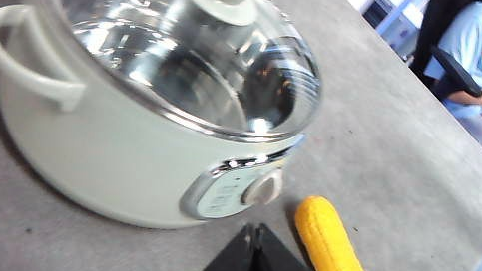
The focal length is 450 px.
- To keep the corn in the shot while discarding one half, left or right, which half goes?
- left
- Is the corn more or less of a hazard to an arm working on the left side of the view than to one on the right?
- less
